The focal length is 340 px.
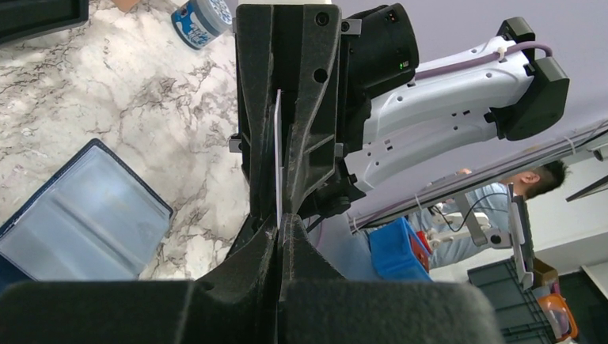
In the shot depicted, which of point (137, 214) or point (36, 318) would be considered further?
point (137, 214)

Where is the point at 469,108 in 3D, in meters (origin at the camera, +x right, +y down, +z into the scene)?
(0.183, -0.070, 0.380)

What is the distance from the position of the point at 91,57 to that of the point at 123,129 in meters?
0.082

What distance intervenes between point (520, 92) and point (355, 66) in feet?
0.669

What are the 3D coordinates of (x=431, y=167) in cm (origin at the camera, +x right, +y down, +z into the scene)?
(30.7, -1.1, 82.7)

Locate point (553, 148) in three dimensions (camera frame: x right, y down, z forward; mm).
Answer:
(531, -50, 731)

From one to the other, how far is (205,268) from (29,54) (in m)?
0.256

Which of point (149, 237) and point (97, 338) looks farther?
point (149, 237)

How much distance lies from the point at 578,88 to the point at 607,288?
10.788ft

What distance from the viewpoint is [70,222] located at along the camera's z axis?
0.818 feet

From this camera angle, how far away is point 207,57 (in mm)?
572

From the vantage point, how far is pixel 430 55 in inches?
27.85

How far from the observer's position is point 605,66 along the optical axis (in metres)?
0.665

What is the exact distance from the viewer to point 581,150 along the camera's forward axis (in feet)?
2.374

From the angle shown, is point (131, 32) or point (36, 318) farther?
point (131, 32)

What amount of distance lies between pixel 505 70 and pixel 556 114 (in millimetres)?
103

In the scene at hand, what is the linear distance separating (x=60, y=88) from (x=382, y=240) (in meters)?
0.840

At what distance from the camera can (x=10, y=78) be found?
265mm

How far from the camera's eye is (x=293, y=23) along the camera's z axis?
197 mm

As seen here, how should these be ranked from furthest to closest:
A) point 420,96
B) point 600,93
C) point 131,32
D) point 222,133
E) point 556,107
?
point 600,93 → point 222,133 → point 131,32 → point 556,107 → point 420,96

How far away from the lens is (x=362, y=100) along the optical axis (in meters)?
0.323

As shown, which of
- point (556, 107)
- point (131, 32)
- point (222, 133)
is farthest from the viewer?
point (222, 133)

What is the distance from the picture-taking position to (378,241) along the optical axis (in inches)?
38.27
